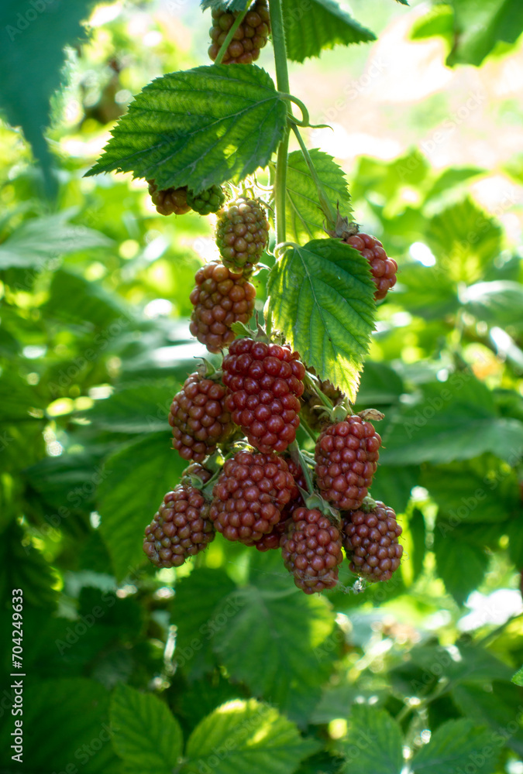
Hey, how wide's the cluster of berries at (272, 475) in inches? Leave out the unit.
2.9

Please tell me how long the berry stem at (317, 182) is. Report lengths in inches. Leave out the unit.
1.1

Along its longest axis, how long is the red unripe blackberry at (264, 392) in inches? Leave out the unit.
1.1

What's the grasp width for the green leaf at (199, 128) in inches? Leave out the unit.
1.1

distance from camera to the red unripe blackberry at (264, 392) in inches? Leave out the unit.
9.7

Next: overall length of the green leaf at (199, 128). Report lengths in inches. Leave out the unit.
2.1

What's the camera depth reading for the berry stem at (317, 182) in inches? Leave out the unit.
9.9

